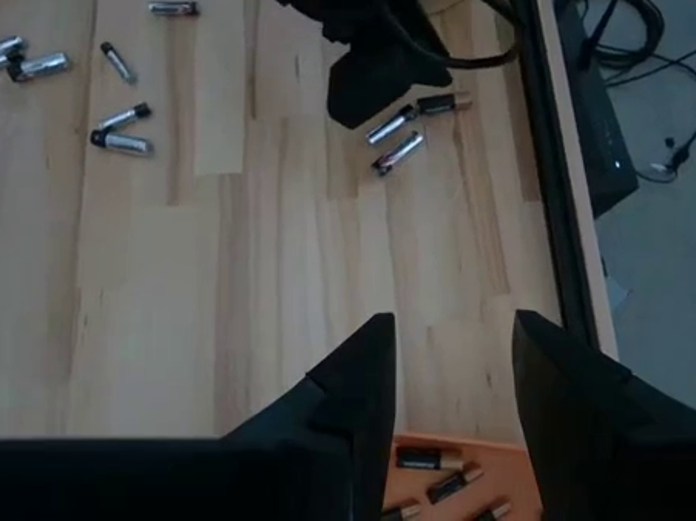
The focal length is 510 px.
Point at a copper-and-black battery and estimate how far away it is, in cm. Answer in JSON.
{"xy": [457, 481], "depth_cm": 36.4}
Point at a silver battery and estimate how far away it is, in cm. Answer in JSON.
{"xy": [48, 65], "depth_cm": 43.7}
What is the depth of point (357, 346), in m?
0.087
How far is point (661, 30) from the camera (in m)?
1.415
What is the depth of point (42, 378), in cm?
38.1
